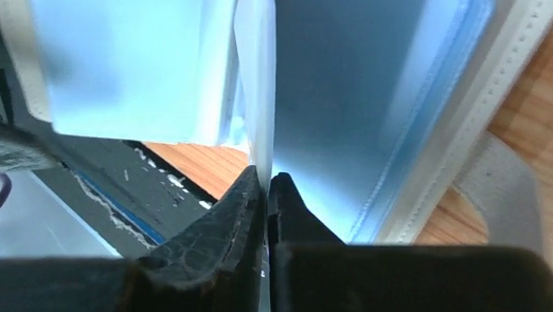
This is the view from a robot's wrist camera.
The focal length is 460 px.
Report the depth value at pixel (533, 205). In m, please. 0.119 metres.
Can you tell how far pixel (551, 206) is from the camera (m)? 0.118 metres.
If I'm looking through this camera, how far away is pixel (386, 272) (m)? 0.033 metres.
